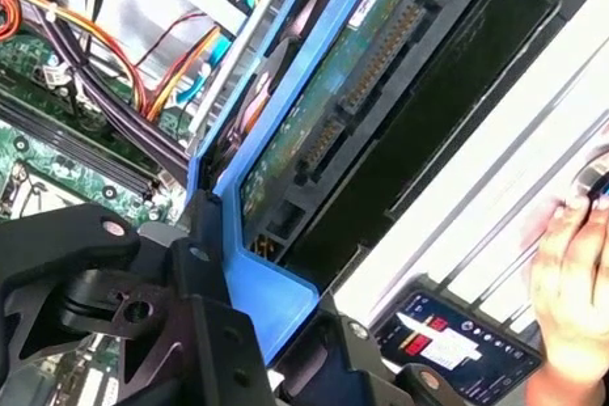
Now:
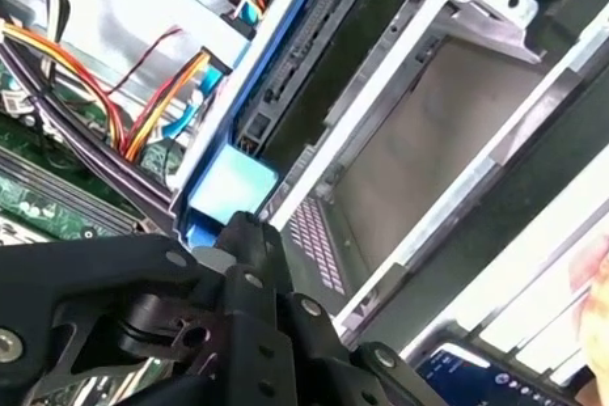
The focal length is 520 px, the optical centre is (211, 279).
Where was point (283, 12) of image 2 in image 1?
out of view
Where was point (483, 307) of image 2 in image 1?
[450, 261]
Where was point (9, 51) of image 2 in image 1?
[57, 29]
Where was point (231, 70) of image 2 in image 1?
[235, 34]
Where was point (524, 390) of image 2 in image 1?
[487, 337]
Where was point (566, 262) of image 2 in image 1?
[520, 221]
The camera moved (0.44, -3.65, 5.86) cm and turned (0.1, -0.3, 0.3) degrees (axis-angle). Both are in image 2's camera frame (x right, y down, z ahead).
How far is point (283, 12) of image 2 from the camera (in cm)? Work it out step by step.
Same point in image 1: out of view, so can't triangulate
Depth by eye ≈ 16.1 cm
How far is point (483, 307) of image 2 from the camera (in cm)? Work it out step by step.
Same point in image 1: (450, 261)
Lens distortion: small
Without the rotation = (450, 261) rotated by (-0.1, 0.3, -0.3) degrees = (453, 261)
Parallax in y = 261 − 307 = -46 px
Pixels from centre = 261 − 279 = -18 px
Depth = (focal length × move down − pixels from centre × move ahead) ÷ parallax = (520 × (-3.65) − (-18) × 5.86) ÷ (-46) = (-1898 − (-105.48)) ÷ (-46) = -1792.52 ÷ (-46) = 39.0 cm
